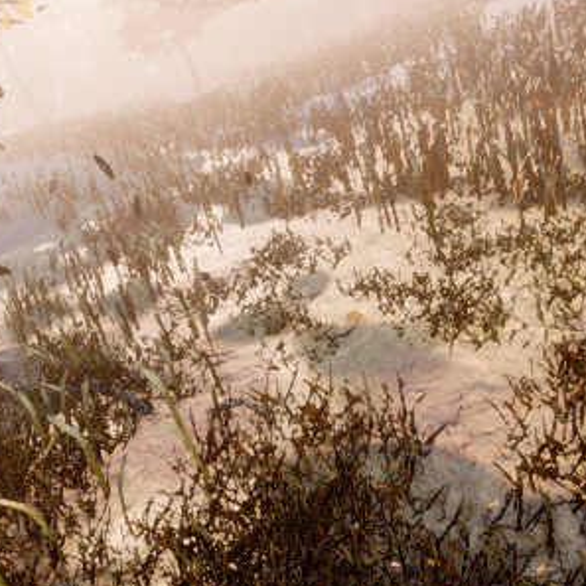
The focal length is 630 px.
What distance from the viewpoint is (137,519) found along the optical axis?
5522 millimetres

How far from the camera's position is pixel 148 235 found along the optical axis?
1225cm

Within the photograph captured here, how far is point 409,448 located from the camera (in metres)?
5.83

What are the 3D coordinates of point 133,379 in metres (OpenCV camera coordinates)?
(-2.16, 1.15, 8.22)

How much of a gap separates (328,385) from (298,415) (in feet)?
3.61

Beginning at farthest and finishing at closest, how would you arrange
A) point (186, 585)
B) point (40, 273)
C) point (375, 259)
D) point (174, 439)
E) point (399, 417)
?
point (40, 273) → point (375, 259) → point (174, 439) → point (399, 417) → point (186, 585)

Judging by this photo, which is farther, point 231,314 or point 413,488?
point 231,314

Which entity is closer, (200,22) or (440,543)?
(440,543)

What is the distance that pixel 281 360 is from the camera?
793cm

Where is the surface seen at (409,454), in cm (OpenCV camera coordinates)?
(96, 140, 583)

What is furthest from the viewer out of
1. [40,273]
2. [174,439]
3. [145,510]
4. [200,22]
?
[200,22]

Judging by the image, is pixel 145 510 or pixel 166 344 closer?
pixel 145 510

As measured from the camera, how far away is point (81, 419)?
24.0ft

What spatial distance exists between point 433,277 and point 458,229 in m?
1.71

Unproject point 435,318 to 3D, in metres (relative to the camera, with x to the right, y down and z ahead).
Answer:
(1.61, 0.28, 7.89)

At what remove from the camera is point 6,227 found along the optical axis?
17.6 m

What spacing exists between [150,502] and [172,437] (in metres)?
1.46

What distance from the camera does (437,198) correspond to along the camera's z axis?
1244cm

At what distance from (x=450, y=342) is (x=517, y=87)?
446 inches

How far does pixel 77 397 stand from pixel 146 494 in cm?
268

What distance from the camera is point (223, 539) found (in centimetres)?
537

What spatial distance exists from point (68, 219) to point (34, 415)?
1115 cm

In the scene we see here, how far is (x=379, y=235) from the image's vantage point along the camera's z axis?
1149cm
